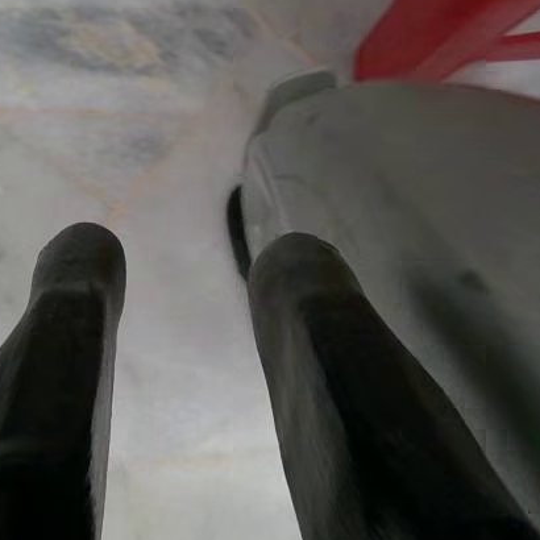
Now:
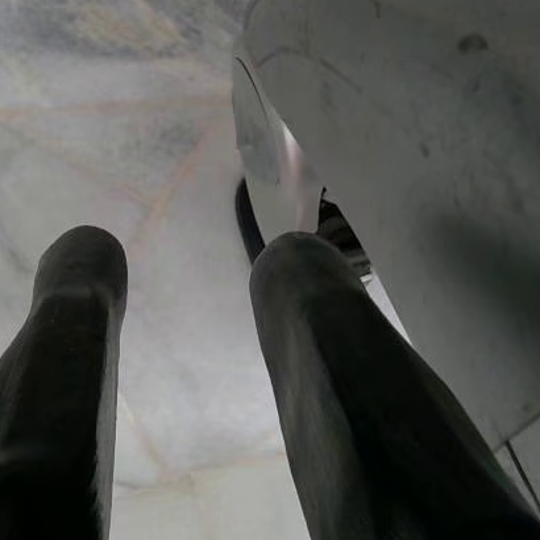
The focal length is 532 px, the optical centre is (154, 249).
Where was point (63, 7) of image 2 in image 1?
[58, 23]
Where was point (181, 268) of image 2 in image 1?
[138, 267]
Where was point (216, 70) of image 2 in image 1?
[187, 91]
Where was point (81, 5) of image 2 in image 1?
[73, 24]
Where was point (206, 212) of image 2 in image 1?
[166, 218]
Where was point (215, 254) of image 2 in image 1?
[171, 257]
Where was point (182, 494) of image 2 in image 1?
[118, 486]
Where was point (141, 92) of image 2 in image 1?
[119, 104]
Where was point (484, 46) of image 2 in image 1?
moved
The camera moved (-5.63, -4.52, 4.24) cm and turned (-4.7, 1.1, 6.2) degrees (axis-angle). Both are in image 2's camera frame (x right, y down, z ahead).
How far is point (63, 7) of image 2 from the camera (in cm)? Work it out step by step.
Same point in image 1: (58, 23)
Lens distortion: small
With the camera's turn undone = (58, 23) rotated by (4.7, -1.1, -6.2) degrees = (16, -19)
Parallax in x = 16 - 63 = -47 px
Pixels from centre = 16 - 154 = -138 px
Depth = (focal length × move right - pixels from centre × move ahead) / parallax = (532 × (-5.63) - (-138) × 4.24) / (-47) = (-2995.16 - (-585.12)) / (-47) = -2410.04 / (-47) = 51.3 cm
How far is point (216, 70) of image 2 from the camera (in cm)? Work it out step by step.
Same point in image 1: (187, 91)
Lens distortion: small
With the camera's turn undone = (187, 91) rotated by (4.7, -1.1, -6.2) degrees = (157, 40)
Parallax in x = 157 - 216 = -59 px
Pixels from centre = 157 - 154 = 3 px
Depth = (focal length × move right - pixels from centre × move ahead) / parallax = (532 × (-5.63) - 3 × 4.24) / (-59) = (-2995.16 - 12.72) / (-59) = -3007.88 / (-59) = 51.0 cm
